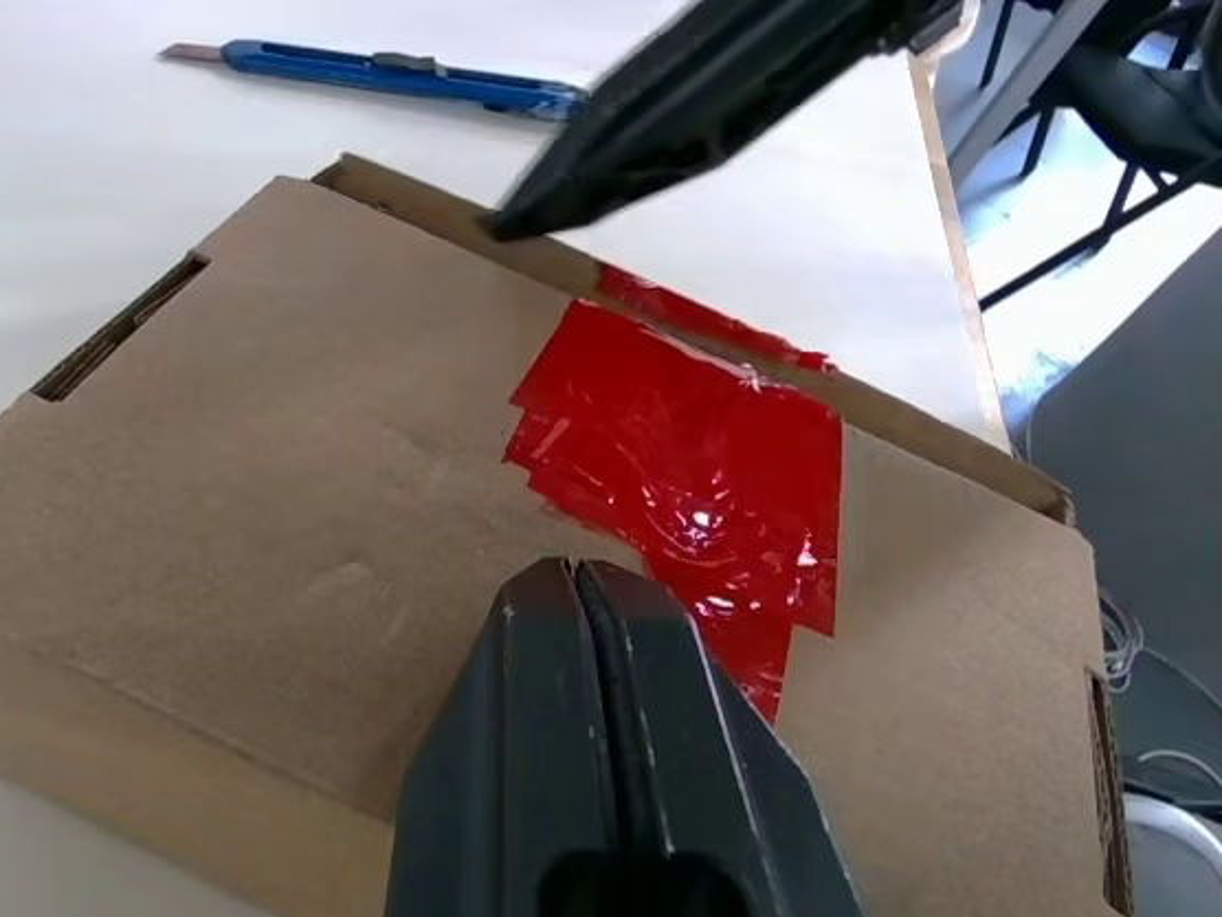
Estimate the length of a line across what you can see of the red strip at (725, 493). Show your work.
Actual span ≈ 5.8 cm
Opposite edges: (559, 330), (834, 599)
Span in pixels = √((834 − 559)² + (599 − 330)²) = 385 px
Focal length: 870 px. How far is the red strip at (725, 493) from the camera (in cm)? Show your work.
Distance = focal length × actual span / span in pixels = 870 × 5.8 / 385 = 13.1 cm
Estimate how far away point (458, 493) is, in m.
0.109
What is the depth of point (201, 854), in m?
0.111
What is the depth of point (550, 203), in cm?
15.0
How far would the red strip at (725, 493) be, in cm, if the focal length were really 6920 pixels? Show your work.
Distance = focal length × actual span / span in pixels = 6920 × 5.8 / 385 = 104.2 cm
